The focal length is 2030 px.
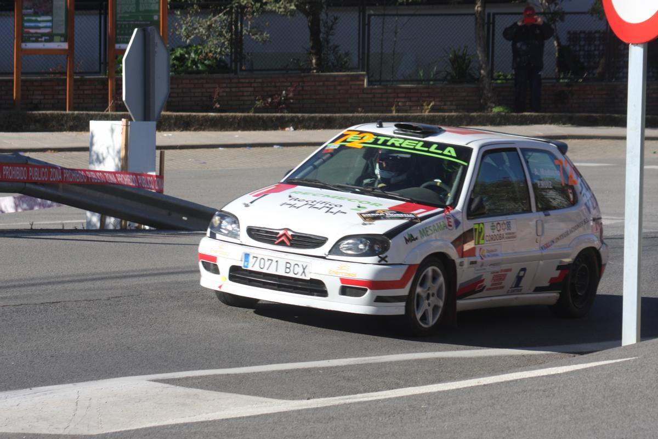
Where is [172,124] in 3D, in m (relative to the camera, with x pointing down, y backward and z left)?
(-2.15, -46.00, 3.53)

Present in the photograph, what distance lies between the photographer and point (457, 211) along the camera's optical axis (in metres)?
14.9

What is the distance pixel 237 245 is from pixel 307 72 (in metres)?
36.2

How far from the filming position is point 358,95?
50.5 m

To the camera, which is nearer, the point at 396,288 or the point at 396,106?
the point at 396,288

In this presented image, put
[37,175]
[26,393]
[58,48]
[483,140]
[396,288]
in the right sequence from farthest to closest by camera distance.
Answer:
[58,48]
[37,175]
[483,140]
[396,288]
[26,393]

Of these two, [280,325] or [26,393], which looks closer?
[26,393]

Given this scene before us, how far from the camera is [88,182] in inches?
832

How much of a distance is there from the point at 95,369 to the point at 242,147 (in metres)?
31.2

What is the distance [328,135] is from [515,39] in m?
5.89

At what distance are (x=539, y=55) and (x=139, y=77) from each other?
26680 millimetres

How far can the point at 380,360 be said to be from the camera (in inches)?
513

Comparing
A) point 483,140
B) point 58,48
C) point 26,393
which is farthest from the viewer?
point 58,48

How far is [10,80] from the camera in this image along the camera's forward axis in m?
45.4

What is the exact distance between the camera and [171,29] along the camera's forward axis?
5256 centimetres

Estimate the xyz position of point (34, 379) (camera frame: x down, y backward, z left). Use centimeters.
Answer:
(90, -1146, 166)

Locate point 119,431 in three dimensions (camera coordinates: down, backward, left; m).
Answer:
(0.98, -9.42, 0.97)

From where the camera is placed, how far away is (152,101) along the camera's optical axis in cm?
2405

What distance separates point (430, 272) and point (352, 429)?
490cm

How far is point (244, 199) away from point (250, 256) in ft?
3.46

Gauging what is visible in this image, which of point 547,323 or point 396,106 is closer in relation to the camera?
point 547,323

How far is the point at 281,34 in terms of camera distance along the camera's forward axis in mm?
52094

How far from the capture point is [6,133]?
43.0 metres
